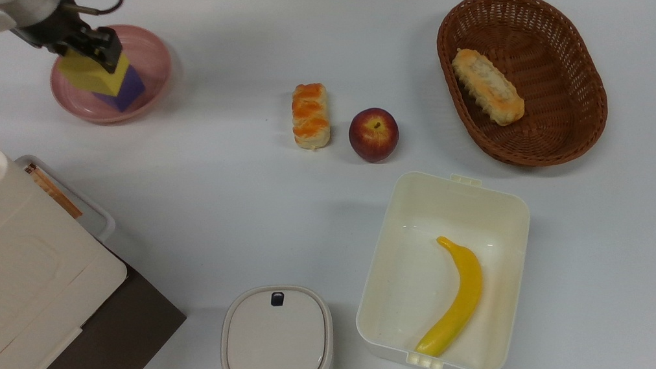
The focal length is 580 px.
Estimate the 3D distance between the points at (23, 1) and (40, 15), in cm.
3.2
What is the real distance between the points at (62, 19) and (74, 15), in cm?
2.5
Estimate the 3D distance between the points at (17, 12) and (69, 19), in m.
0.075
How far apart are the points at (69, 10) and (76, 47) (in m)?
0.065
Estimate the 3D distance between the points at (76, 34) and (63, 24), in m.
0.032
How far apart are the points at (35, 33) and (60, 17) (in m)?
0.033
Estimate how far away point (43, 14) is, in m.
0.645
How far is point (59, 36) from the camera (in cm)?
69.6
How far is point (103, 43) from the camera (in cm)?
73.1
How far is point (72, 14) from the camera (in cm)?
69.7
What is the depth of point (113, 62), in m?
0.781
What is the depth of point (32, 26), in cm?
66.2
